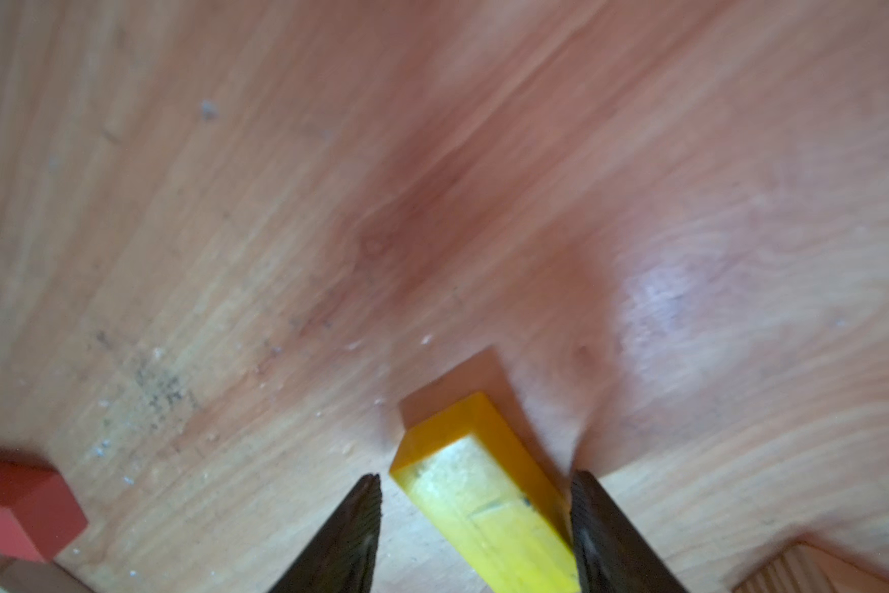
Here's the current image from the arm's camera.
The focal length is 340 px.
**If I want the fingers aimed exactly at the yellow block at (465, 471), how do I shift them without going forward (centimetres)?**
left: 0.4, up: 1.2

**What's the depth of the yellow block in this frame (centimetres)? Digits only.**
8.7

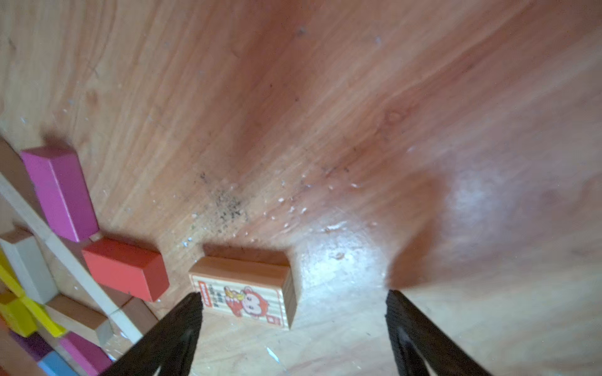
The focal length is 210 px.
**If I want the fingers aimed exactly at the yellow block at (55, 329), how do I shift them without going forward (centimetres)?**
left: 27.7, down: 16.1

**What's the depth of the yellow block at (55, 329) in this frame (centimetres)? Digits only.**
24.2

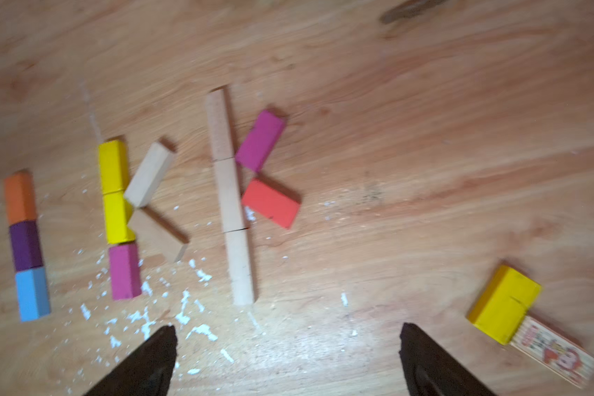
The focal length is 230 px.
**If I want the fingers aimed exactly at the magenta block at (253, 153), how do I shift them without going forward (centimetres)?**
left: 4.3, up: 1.9

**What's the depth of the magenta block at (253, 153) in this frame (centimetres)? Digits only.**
26.1

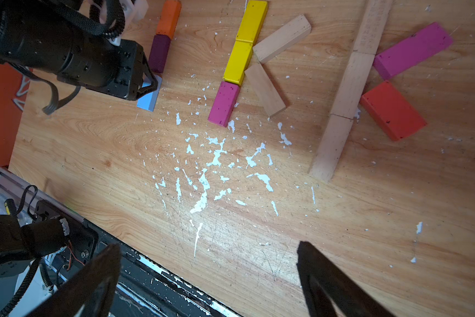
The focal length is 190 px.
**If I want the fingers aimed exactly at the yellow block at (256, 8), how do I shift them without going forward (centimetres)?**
right: 6.7, up: 13.8

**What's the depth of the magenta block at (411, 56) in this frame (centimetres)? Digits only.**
20.8

